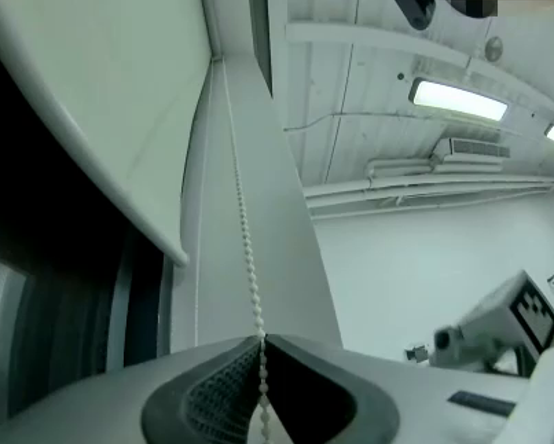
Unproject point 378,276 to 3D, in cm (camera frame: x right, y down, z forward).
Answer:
(106.5, 56.1, 201.3)

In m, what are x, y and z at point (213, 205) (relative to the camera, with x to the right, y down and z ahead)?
(-0.121, -0.032, 0.386)

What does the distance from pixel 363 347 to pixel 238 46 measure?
94.02 inches

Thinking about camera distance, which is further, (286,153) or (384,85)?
(384,85)

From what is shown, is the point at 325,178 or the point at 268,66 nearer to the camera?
the point at 268,66

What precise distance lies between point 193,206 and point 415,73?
208.5 cm

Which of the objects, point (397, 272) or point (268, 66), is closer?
point (268, 66)

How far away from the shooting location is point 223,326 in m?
0.26

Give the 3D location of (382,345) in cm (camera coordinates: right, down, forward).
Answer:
(99.7, 112.9, 163.3)

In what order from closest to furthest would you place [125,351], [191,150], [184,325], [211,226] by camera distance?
[125,351]
[184,325]
[211,226]
[191,150]

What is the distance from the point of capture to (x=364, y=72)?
139.2cm

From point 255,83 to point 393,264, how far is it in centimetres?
215.0

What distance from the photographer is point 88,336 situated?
15.6 cm

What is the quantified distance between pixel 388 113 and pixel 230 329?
2.17m

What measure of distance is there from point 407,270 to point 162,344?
7.959 feet

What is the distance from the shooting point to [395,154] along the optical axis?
85.60 inches

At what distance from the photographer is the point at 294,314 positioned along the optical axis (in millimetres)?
268

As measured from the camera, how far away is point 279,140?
49.0 cm

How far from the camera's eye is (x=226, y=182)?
42.1 cm

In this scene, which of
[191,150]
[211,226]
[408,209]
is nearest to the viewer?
[211,226]

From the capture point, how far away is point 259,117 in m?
0.56

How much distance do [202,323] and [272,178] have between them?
0.976ft

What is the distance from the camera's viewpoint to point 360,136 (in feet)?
6.34
